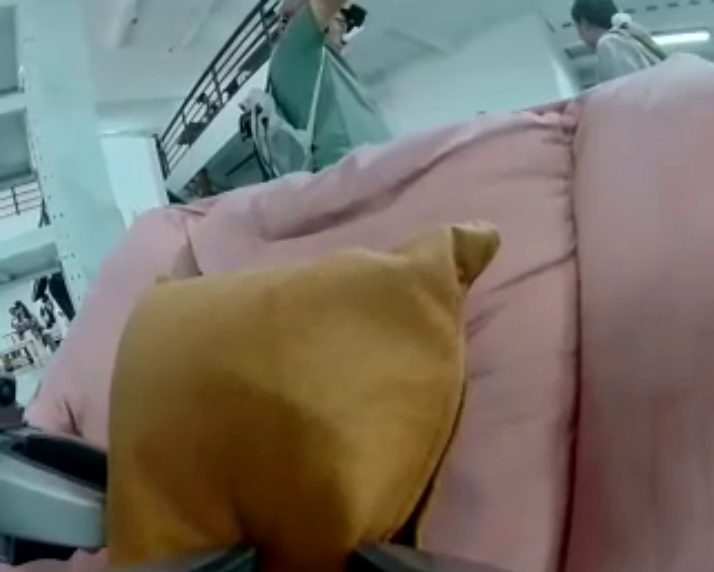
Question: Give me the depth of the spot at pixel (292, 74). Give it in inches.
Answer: About 42.9 inches

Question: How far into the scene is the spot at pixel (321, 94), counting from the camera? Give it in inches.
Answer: About 43.1 inches

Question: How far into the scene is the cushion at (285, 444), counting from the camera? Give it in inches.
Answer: About 3.7 inches

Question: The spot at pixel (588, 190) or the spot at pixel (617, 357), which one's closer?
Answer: The spot at pixel (617, 357)

